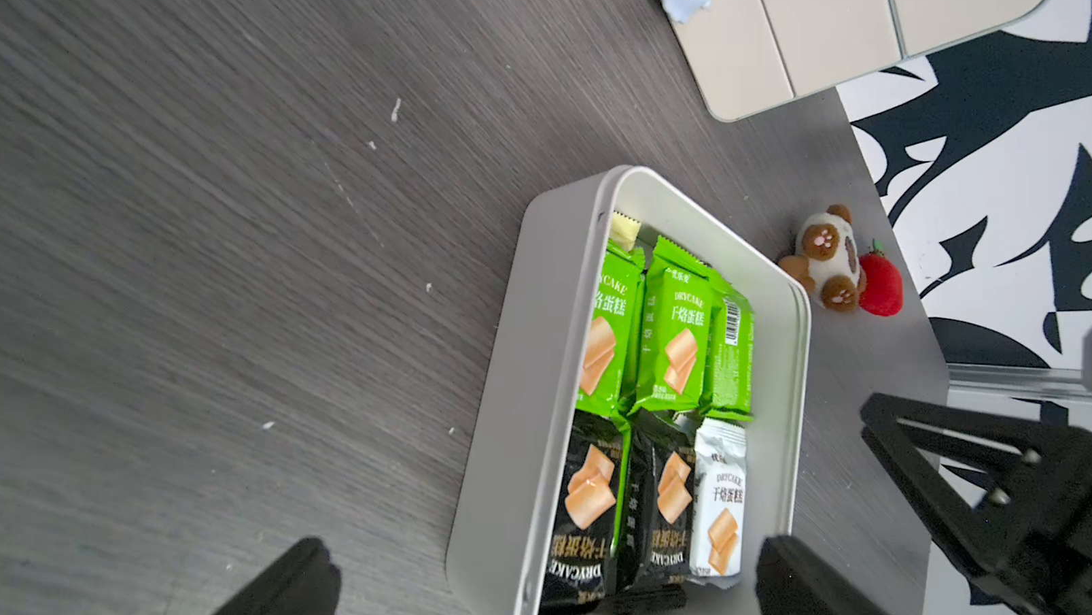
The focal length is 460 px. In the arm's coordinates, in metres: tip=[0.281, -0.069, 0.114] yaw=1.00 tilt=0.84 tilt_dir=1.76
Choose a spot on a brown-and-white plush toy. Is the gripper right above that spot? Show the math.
Brown-and-white plush toy: pixel (822, 266)
Going straight down, the gripper lands at: (365, 468)
Offset right in the image: about 0.357 m
Offset up in the image: about 0.102 m
Image right, in the arm's axes = (cos(yaw), sin(yaw)) = (cos(1.00), sin(1.00)) = (0.540, 0.841)
Image up, in the arm's axes = (-sin(yaw), cos(yaw)) = (-0.841, 0.540)
Move = offset right * image right + offset up * image up = 0.357 * (0.540, 0.841) + 0.102 * (-0.841, 0.540) = (0.107, 0.355) m
Goal = tip + move = (0.281, -0.069) + (0.107, 0.355) = (0.388, 0.286) m
Length of the move = sqrt(0.107^2 + 0.355^2) = 0.371 m
Lined up (within 0.02 m)? 0.371 >= 0.02, so no
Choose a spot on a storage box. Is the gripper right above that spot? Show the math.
Storage box: pixel (496, 558)
Going straight down, the gripper lands at: (365, 468)
Offset right in the image: about 0.034 m
Offset up in the image: about -0.028 m
Image right, in the arm's axes = (cos(yaw), sin(yaw)) = (cos(1.00), sin(1.00)) = (0.540, 0.841)
Image up, in the arm's axes = (-sin(yaw), cos(yaw)) = (-0.841, 0.540)
Move = offset right * image right + offset up * image up = 0.034 * (0.540, 0.841) + (-0.028) * (-0.841, 0.540) = (0.042, 0.013) m
Goal = tip + move = (0.281, -0.069) + (0.042, 0.013) = (0.323, -0.056) m
Length of the move = sqrt(0.042^2 + 0.013^2) = 0.044 m
Lined up (within 0.02 m)? 0.044 >= 0.02, so no
